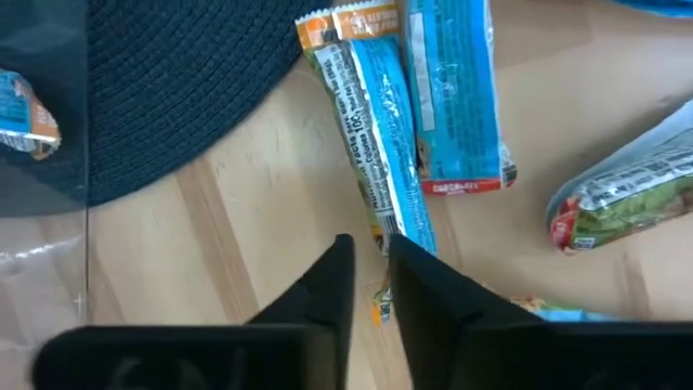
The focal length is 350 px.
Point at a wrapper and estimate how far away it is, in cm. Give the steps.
Pixel: (466, 161)
Endpoints: (413, 100), (494, 91)
Size in pixels = √((494 - 413)² + (100 - 91)²) = 81 px
Physical size ≈ 3.0 cm
Depth = focal length × physical size / size in pixels = 350 × 3.0 / 81 = 13.0 cm
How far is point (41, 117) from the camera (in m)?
0.15
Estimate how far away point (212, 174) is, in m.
0.17
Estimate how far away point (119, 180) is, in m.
0.17
